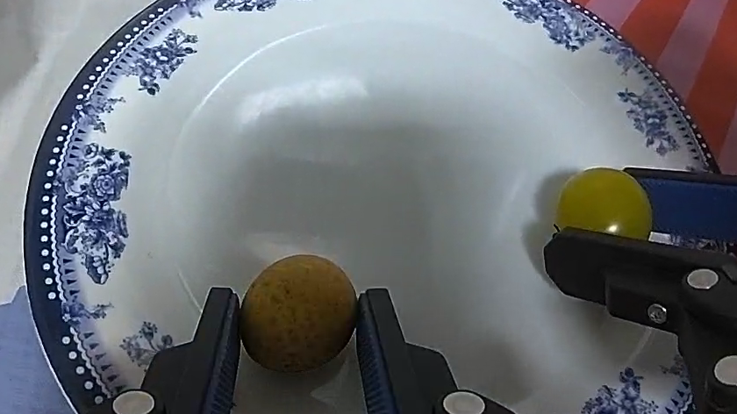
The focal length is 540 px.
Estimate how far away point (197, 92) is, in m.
0.172
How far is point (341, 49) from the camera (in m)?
0.186
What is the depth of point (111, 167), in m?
0.152
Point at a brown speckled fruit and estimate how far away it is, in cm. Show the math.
Position in the image: (296, 314)
Edges: (298, 254), (298, 374)
Apparent size = 374 - 254 = 120 px
Physical size: about 2.7 cm
Distance from the camera = focal length * physical size / apparent size = 540 * 2.7 / 120 = 12.2 cm
